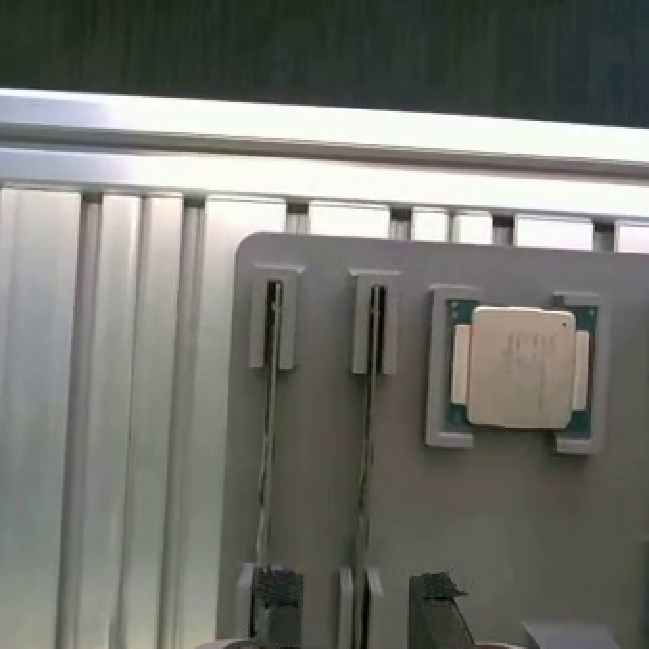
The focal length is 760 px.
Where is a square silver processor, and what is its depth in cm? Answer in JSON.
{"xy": [523, 348], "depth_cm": 27.1}
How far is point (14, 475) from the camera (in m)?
0.290
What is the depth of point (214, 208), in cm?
29.3
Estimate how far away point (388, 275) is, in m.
0.261
